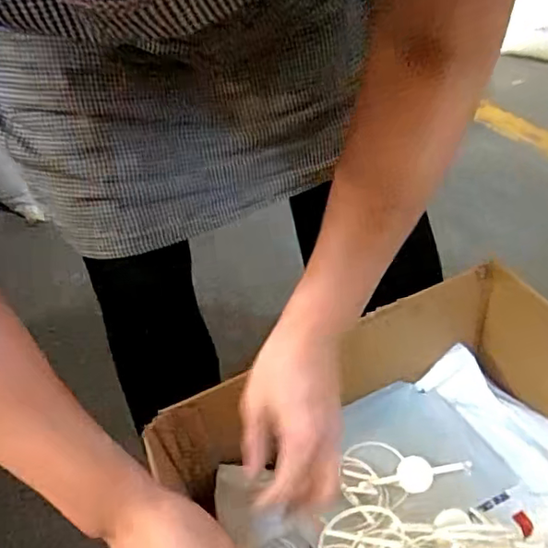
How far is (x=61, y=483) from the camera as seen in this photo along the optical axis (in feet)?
1.197

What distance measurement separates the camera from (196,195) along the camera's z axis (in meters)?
0.562

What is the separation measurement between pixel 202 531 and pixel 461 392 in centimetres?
48.1

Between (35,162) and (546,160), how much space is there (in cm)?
126.2

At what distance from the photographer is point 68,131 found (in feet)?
1.688

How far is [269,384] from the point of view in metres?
0.388

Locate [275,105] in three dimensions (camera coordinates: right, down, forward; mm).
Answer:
(1, -164, 555)

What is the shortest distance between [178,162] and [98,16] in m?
0.142

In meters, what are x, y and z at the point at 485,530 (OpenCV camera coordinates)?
(0.223, 0.270, 0.600)

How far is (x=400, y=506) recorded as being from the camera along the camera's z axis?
0.666 m

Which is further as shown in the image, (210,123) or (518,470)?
(518,470)

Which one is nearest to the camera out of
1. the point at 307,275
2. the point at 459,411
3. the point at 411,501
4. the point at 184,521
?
the point at 184,521

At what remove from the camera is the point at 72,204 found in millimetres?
536

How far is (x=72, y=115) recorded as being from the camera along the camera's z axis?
1.680 feet

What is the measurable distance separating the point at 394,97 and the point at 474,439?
1.654ft

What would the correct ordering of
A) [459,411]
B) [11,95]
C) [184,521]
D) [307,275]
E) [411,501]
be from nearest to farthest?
[184,521], [307,275], [11,95], [411,501], [459,411]

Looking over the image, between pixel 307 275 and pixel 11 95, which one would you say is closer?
pixel 307 275

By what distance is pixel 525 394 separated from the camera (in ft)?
2.543

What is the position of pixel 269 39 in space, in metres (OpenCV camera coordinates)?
(-0.004, -0.221, 0.536)

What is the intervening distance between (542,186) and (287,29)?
40.44 inches

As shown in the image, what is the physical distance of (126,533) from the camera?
0.360 m

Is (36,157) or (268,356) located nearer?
(268,356)

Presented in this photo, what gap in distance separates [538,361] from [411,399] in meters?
0.185
